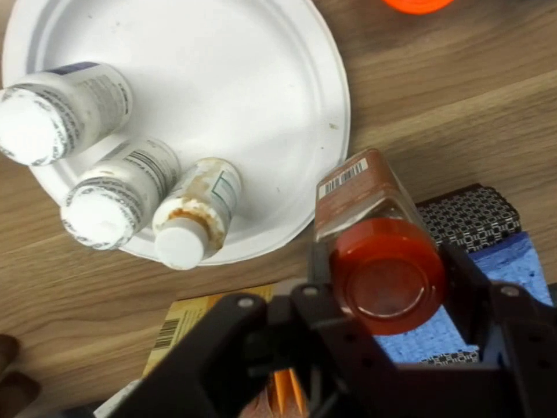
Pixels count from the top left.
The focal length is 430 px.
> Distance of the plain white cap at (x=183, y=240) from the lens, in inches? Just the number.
8.8
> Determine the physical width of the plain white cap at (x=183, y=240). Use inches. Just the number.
1.1
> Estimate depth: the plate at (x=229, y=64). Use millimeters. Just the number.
274
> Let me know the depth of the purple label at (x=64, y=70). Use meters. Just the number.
0.236
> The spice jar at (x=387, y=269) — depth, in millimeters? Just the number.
149
